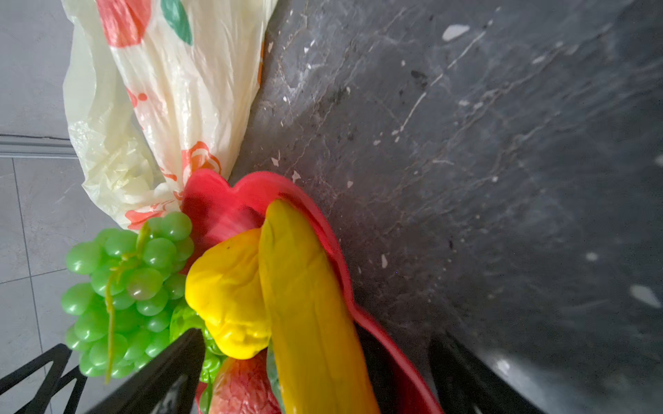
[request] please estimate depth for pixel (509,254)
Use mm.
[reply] 91 mm
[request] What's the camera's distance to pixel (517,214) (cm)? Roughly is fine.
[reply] 9 cm
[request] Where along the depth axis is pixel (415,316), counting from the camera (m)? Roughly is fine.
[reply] 0.12 m
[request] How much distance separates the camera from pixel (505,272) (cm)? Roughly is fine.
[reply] 9 cm
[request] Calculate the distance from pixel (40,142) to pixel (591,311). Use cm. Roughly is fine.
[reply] 92 cm
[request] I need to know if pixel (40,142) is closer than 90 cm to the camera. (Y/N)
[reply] Y
